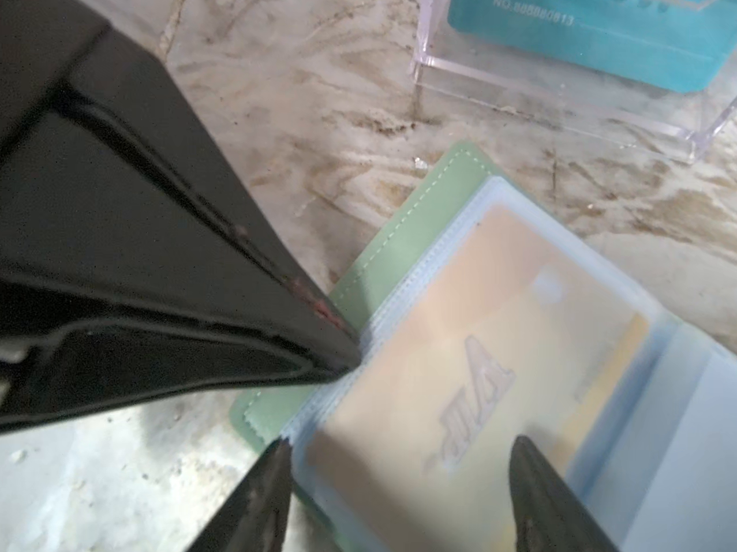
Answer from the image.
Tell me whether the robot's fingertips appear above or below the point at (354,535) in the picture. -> above
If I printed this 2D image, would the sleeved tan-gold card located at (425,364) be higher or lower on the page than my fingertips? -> higher
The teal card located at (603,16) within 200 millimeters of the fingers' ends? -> yes
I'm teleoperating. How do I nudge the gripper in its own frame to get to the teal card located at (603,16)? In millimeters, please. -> 68 millimeters right / 91 millimeters up / 80 millimeters forward
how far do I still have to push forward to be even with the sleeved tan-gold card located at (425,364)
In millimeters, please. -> 18 millimeters
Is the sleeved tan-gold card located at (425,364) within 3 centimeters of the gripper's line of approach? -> yes
